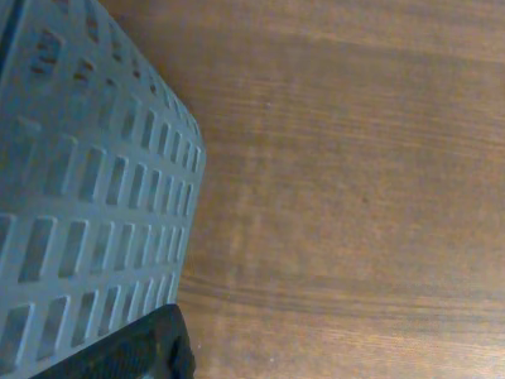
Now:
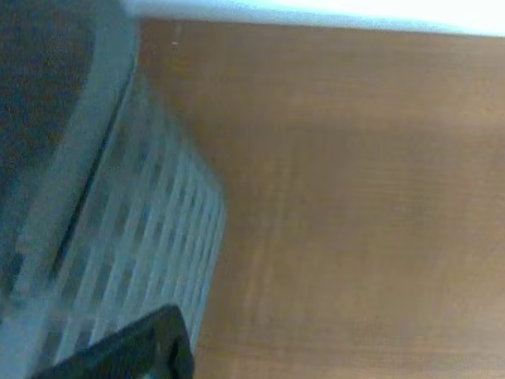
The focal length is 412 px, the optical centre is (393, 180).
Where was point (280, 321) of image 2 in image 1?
[270, 268]
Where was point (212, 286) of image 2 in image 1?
[194, 226]
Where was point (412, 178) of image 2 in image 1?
[423, 114]
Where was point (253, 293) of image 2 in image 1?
[239, 236]
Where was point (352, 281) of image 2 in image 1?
[351, 227]
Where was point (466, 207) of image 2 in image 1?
[483, 150]
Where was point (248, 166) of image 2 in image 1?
[232, 90]
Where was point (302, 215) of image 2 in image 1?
[295, 150]
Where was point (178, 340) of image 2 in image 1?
on the gripper
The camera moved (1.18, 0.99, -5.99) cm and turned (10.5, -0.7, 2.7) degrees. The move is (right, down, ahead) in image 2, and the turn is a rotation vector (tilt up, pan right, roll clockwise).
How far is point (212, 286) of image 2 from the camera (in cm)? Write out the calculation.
Same point in image 1: (194, 226)
Lens distortion: small
Corrected for the turn = (194, 226) rotated by (-10.5, 0.7, -2.7) degrees = (197, 314)
Shift in y = 314 - 286 = 28 px
Pixels from centre = 314 - 180 = 134 px
Depth = (focal length * move down - pixels from centre * move ahead) / shift = (412 * 0.99 - 134 * (-5.99)) / 28 = (407.88 - (-802.66)) / 28 = 1210.54 / 28 = 43.2 cm
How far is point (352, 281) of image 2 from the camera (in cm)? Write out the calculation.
Same point in image 1: (351, 227)
Lens distortion: small
Corrected for the turn = (351, 227) rotated by (-10.5, 0.7, -2.7) degrees = (359, 308)
Shift in y = 308 - 281 = 27 px
Pixels from centre = 308 - 180 = 128 px
Depth = (focal length * move down - pixels from centre * move ahead) / shift = (412 * 0.99 - 128 * (-5.99)) / 27 = (407.88 - (-766.72)) / 27 = 1174.6 / 27 = 43.5 cm
